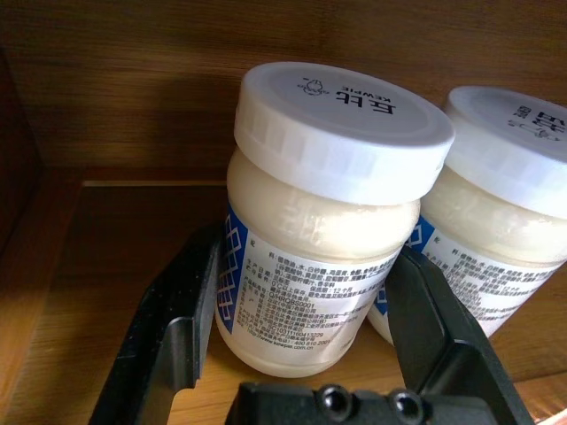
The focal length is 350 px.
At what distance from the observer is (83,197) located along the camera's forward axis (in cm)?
17.7

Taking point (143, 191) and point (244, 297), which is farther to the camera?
point (143, 191)

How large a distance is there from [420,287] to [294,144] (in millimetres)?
52

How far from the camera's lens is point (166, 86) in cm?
17.1

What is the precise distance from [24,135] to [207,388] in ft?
0.475

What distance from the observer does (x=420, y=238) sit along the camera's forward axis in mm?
108

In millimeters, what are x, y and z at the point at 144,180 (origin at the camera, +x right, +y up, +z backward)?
(-75, 18, -191)

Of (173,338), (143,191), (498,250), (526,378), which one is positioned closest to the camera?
(173,338)

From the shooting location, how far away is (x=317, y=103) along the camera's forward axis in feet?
0.256

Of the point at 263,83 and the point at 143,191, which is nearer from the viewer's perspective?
the point at 263,83

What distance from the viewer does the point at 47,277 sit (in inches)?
5.37

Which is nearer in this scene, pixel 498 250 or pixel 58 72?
pixel 498 250

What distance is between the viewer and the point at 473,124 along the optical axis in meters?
0.091

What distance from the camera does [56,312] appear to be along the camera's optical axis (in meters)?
0.126

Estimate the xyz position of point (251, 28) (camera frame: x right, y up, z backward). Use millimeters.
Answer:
(-15, 86, -161)

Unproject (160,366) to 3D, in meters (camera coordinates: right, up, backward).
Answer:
(-0.023, -0.028, -0.064)

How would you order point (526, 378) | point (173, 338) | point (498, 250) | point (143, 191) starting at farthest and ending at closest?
point (143, 191) > point (526, 378) > point (498, 250) > point (173, 338)

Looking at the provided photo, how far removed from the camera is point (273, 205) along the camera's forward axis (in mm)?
78

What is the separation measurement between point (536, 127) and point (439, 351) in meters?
0.068

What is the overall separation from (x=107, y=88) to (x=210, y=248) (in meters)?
0.120

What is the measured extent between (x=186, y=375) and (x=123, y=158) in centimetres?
14.9

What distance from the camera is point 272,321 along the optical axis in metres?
0.096

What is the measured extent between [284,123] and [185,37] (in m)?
0.118
